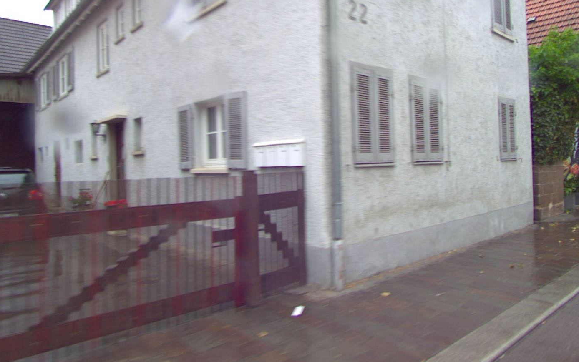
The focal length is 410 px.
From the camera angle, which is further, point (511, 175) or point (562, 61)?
point (562, 61)

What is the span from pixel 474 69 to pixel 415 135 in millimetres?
2444

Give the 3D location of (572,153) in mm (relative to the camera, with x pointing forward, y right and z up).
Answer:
(12353, 8120, 787)

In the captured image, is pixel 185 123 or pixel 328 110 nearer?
pixel 328 110

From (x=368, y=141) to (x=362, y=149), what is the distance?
0.49 feet

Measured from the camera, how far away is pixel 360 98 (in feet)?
17.0

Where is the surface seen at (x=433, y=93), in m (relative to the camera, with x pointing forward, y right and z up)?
(6.43, 2.21, 1.30)

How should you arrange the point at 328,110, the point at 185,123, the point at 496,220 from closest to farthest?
the point at 328,110, the point at 185,123, the point at 496,220

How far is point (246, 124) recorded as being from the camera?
5810 millimetres

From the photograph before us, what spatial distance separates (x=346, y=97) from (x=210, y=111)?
9.37 feet

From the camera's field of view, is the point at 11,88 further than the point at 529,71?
Yes

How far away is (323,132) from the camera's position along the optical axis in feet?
15.6

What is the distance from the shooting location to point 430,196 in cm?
639

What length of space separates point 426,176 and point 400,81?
1430 millimetres

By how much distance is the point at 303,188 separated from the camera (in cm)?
490

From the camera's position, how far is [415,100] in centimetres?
609

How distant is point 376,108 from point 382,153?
0.57 m

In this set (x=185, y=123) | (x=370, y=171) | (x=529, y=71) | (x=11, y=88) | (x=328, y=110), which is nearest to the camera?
(x=328, y=110)

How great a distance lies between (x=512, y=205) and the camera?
8.63 m

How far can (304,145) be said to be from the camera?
16.3 ft

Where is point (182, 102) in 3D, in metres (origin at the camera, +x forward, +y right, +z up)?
(7.27, -1.93, 1.36)

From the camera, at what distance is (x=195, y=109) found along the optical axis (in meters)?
6.96

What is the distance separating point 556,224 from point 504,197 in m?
2.13
